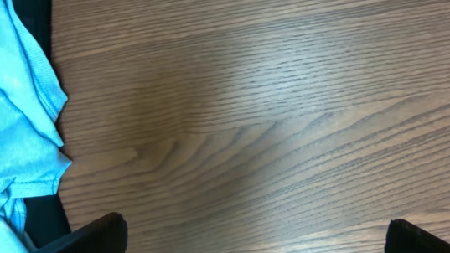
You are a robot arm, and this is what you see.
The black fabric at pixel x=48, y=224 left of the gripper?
yes
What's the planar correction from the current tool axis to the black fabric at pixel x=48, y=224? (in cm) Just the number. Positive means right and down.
[-19.3, 11.3]
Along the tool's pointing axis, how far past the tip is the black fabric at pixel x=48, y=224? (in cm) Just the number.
11.3
